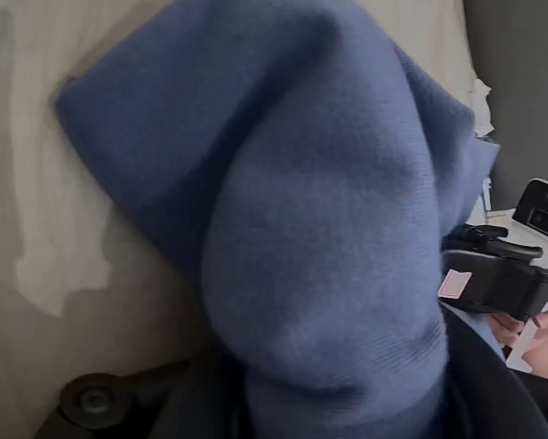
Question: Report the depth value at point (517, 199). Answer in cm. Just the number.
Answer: 72.9

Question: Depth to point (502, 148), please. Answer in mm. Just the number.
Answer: 729

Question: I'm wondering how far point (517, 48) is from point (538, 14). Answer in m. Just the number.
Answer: 0.137

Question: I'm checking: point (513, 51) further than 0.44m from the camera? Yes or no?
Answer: yes

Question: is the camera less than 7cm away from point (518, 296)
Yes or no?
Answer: no

